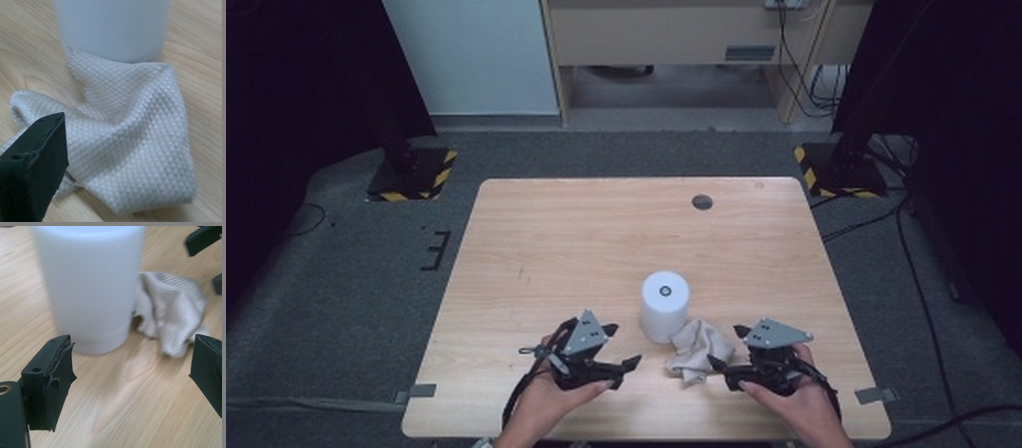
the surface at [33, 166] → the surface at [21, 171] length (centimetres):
0.4
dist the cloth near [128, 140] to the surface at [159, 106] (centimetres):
2.6
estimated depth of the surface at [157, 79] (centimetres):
13.8
